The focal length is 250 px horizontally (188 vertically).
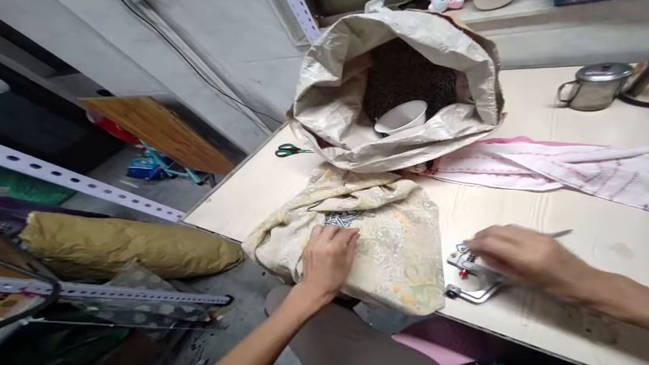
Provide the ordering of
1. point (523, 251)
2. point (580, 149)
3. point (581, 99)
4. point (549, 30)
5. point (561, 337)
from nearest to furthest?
point (523, 251)
point (561, 337)
point (580, 149)
point (581, 99)
point (549, 30)

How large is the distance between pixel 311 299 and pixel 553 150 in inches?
19.37

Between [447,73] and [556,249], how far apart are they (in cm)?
55.1

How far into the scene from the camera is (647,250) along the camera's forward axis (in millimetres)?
253

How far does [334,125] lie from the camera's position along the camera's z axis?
1.523ft

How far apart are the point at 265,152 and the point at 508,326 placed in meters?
0.70

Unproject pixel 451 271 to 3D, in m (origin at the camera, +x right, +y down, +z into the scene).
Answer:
(0.189, 0.176, 0.339)

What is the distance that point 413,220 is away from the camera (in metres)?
0.41

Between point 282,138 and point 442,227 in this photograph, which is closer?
point 442,227

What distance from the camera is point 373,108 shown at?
1.946ft

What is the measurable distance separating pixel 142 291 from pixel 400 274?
1031mm

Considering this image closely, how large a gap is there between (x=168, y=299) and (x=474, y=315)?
1155 millimetres

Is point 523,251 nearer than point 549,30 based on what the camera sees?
Yes

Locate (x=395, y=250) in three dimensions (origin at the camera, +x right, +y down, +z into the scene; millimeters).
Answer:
(119, 147, 394)

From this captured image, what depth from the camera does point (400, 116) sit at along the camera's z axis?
48.4 centimetres

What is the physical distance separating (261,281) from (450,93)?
1354 mm

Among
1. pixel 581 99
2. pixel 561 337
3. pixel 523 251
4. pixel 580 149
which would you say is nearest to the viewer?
pixel 523 251

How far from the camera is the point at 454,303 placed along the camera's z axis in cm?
30.8

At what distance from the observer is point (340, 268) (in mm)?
329

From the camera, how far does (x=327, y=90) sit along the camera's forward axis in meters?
0.48

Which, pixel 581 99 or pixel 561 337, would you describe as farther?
pixel 581 99

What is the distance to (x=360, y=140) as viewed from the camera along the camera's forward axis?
47.7 cm

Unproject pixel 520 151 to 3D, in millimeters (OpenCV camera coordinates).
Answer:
(350, -74, 393)
